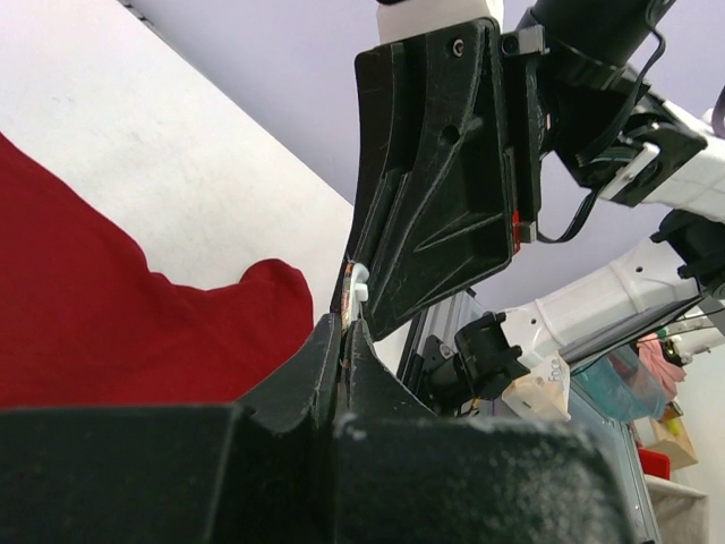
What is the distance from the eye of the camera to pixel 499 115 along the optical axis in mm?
177

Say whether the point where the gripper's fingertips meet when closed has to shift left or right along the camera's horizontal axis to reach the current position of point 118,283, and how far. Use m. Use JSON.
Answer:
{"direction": "left", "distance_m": 0.223}

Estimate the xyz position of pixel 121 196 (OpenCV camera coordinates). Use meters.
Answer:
(-0.262, -0.088, 0.485)

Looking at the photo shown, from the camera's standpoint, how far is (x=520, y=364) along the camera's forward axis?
0.516 m

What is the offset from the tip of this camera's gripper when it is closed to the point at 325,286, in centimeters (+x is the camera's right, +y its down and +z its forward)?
(-4.3, -0.5, 46.6)

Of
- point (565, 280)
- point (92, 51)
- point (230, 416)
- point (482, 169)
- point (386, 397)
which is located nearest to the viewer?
point (230, 416)

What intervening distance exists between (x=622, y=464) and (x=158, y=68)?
1.087 meters

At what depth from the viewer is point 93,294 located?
0.397 metres

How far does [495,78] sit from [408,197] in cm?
5.8

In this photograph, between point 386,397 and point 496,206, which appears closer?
point 386,397

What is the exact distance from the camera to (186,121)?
636 millimetres

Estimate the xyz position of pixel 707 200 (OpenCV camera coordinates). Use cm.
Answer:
(25.9, -5.8, 32.9)

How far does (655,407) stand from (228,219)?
0.982m

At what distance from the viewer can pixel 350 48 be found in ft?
2.336

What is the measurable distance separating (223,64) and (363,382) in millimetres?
836

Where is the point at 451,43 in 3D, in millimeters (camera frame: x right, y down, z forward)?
(34, -88, 166)

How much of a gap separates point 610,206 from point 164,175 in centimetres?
67.5

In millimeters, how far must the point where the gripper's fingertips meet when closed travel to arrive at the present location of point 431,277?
53

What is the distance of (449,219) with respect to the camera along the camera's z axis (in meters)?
0.188

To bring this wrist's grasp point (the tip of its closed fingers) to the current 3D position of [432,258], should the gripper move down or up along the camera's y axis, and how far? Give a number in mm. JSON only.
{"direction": "up", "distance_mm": 25}

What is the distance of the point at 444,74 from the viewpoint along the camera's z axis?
168 mm

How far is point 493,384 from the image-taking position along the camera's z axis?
520mm

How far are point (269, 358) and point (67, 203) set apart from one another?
0.253 metres

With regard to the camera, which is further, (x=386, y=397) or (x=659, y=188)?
(x=659, y=188)

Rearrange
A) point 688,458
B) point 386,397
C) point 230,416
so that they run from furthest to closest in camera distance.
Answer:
point 688,458, point 386,397, point 230,416

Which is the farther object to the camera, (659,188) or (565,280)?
(565,280)

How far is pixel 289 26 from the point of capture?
0.721 m
